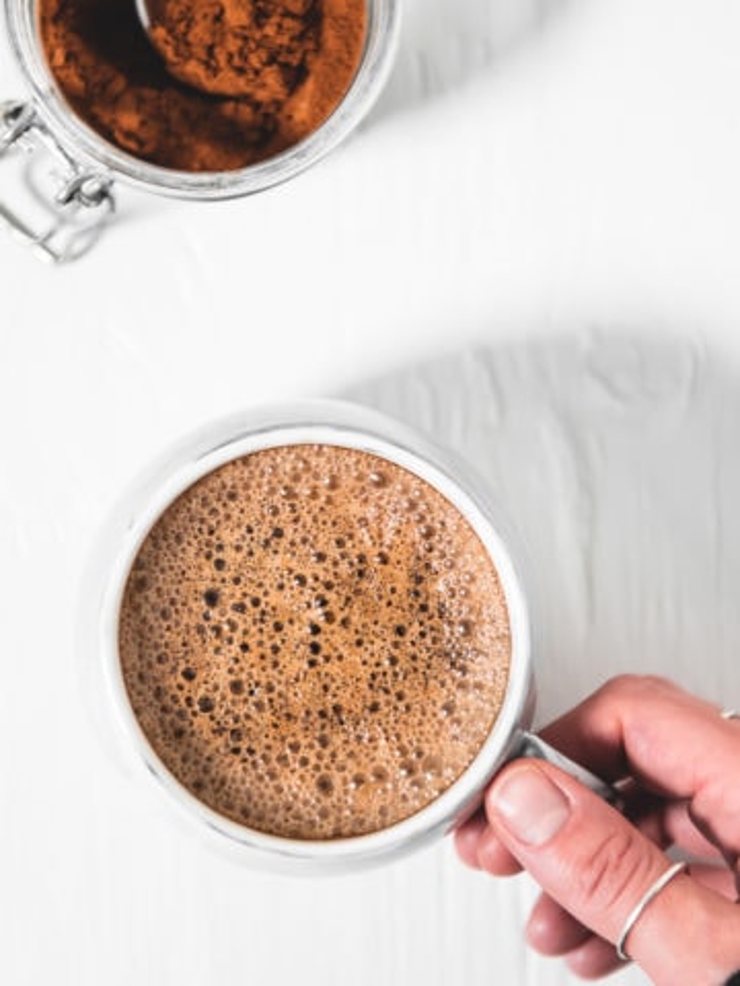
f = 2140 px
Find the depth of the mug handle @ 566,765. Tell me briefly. That's 399 millimeters.
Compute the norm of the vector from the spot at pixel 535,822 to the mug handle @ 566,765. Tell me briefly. About 15 millimeters apart.
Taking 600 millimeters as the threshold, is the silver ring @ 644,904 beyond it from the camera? no
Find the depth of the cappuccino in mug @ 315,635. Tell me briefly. 406 millimeters, roughly.
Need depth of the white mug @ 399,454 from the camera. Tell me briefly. 399 millimeters.
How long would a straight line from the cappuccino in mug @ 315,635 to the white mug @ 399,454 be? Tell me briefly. ~38 millimeters
